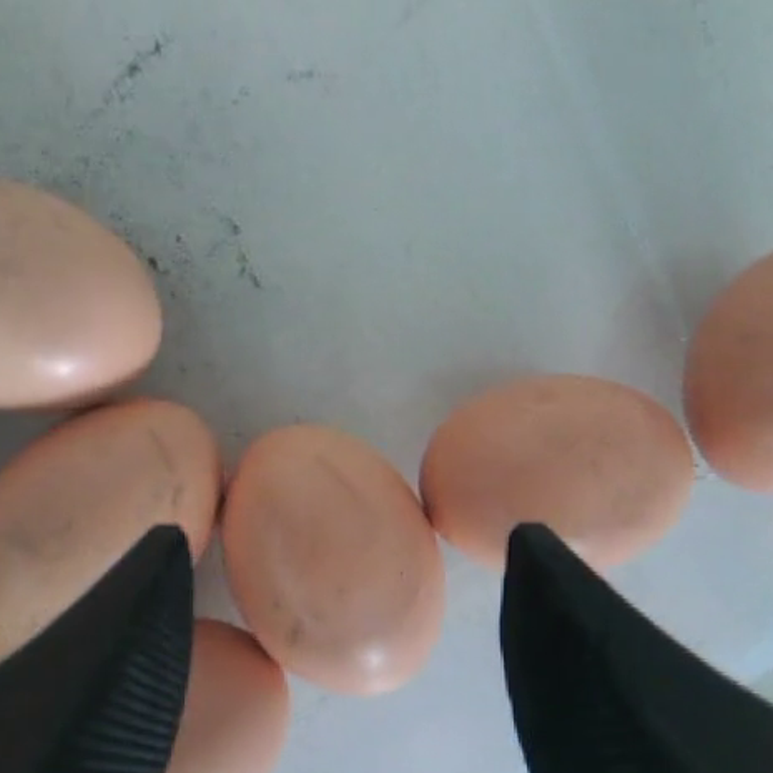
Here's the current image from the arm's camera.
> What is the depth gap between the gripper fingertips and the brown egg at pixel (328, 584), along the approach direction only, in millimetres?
31 millimetres from the fingertips.
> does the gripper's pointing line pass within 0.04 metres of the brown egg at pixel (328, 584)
Yep.
